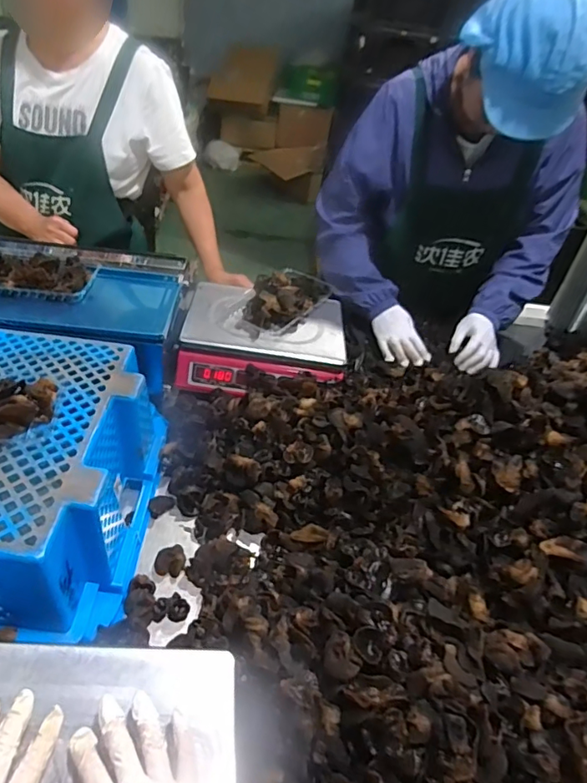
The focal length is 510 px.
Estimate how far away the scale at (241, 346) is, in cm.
97.9
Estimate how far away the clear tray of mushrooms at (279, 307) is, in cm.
97.2
